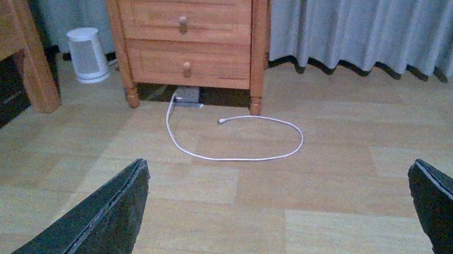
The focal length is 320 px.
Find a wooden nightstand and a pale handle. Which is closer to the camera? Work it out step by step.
Wooden nightstand: pixel (188, 7), depth ≈ 87.0 cm
Pale handle: pixel (186, 67), depth ≈ 96.2 cm
Compare the depths: 87.0 < 96.2
Closer: wooden nightstand
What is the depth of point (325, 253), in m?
0.676
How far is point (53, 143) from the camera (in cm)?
95.1
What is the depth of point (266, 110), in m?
1.136
